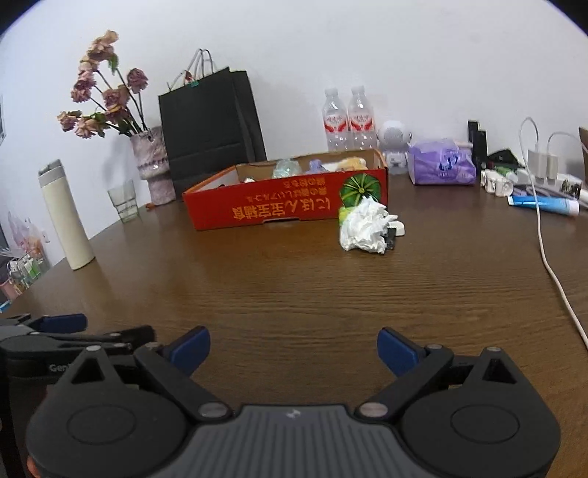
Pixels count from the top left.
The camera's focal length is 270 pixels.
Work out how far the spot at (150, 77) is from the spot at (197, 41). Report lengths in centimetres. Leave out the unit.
20.8
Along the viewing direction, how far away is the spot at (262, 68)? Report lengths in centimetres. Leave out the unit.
59.6
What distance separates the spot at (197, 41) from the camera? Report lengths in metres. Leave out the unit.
0.570
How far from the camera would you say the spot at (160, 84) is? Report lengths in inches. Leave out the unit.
25.9
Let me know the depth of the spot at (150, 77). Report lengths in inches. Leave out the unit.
25.5
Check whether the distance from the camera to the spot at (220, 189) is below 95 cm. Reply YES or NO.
YES
